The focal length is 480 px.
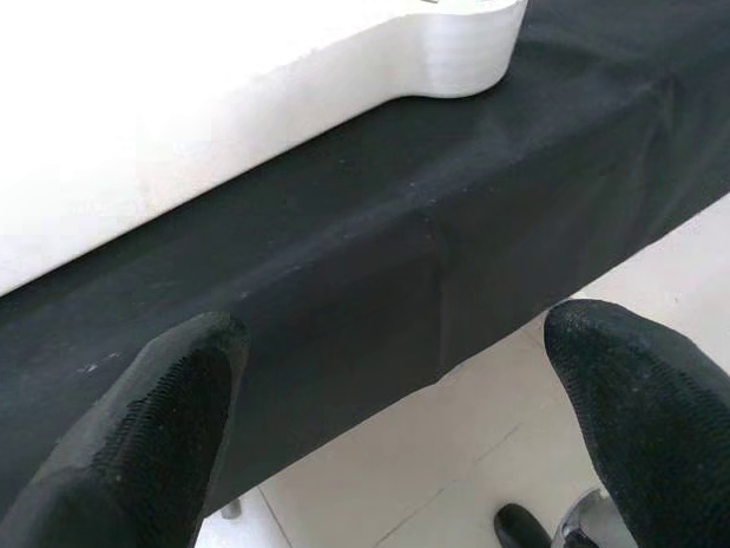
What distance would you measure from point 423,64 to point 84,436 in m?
0.185

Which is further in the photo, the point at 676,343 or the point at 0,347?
the point at 0,347

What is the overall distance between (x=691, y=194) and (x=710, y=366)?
262 millimetres

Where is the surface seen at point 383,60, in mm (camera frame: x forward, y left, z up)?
(194, -8, 86)

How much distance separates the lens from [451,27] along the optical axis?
7.51 inches

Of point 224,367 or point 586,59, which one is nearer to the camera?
point 224,367

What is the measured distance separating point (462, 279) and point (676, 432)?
0.488 ft

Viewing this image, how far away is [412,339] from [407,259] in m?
0.049

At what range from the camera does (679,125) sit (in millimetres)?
237

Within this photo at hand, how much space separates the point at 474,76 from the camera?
20.8 cm

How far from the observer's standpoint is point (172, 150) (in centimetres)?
17.2

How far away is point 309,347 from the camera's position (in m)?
0.188

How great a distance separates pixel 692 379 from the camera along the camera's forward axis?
0.220ft

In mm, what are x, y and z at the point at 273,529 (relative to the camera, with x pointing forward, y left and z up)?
(820, 157, -437)

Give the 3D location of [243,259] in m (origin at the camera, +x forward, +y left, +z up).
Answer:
(0.181, 0.046, 0.005)

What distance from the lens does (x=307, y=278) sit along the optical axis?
0.586 ft

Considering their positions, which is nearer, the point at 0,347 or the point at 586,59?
the point at 0,347

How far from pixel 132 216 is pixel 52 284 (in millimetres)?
37

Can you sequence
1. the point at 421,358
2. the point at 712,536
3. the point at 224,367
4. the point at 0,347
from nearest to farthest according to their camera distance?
the point at 712,536 < the point at 224,367 < the point at 0,347 < the point at 421,358

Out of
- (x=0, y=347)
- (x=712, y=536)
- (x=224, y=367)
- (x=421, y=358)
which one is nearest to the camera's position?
(x=712, y=536)

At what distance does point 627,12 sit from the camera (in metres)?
0.256

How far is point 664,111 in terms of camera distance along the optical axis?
0.227 metres

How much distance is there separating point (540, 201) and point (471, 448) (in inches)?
30.90
